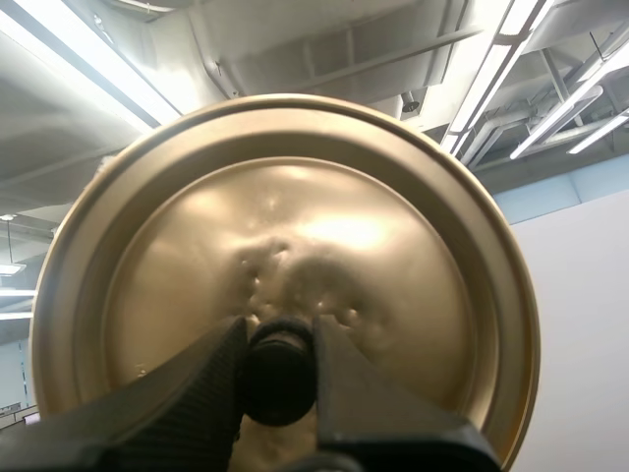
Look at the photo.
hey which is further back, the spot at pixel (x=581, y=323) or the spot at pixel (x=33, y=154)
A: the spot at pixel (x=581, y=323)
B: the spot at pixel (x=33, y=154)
B
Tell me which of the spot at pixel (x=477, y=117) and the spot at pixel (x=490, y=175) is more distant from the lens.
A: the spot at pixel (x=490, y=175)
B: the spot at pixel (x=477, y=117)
A
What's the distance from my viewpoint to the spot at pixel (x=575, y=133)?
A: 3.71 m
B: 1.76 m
A
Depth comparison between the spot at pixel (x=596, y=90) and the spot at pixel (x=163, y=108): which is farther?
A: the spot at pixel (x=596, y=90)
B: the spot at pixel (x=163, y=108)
A
